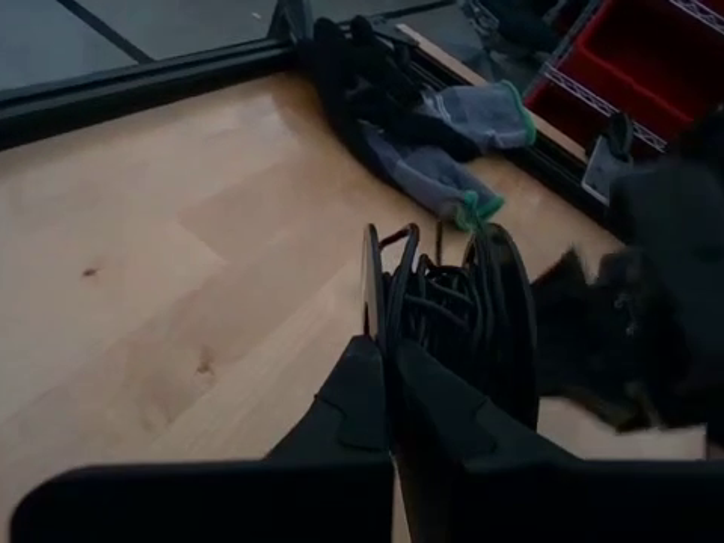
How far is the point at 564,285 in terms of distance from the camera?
0.642 ft

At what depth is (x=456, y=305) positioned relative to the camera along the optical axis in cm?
12.8

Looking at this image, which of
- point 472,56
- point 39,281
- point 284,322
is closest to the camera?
point 39,281

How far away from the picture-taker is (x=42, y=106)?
0.26m

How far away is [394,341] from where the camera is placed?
10.3 cm

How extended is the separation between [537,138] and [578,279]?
403mm

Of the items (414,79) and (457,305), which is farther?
(414,79)

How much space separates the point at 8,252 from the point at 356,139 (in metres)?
0.26

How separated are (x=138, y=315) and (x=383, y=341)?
16.3 centimetres

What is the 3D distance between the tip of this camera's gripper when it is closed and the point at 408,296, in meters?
0.02

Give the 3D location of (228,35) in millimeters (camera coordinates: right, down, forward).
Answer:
(-603, -1066, 2185)

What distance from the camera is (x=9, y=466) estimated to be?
165 millimetres

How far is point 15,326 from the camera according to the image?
0.20 metres

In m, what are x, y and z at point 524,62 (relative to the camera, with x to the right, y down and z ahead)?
(1.006, -1.297, 3.060)

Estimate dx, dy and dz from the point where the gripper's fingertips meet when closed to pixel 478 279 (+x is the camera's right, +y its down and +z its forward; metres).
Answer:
(0.025, -0.018, 0.023)

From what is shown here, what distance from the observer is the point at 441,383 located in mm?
81

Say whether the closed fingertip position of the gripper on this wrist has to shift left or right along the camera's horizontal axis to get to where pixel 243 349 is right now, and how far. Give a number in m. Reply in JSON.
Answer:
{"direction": "left", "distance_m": 0.065}

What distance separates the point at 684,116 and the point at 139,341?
179.1 centimetres

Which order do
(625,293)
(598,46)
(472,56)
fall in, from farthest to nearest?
(472,56) > (598,46) > (625,293)

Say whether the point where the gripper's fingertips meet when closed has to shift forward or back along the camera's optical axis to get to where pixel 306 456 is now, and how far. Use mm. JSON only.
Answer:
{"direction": "back", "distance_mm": 52}

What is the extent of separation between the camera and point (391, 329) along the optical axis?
109 millimetres

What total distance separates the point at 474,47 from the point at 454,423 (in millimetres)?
3654

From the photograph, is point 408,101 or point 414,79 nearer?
point 408,101

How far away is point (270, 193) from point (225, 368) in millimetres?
139

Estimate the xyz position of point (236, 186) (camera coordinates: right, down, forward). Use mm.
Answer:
(-82, -55, 316)

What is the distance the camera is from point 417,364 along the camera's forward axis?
9.0 centimetres

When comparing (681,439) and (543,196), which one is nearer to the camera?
(681,439)
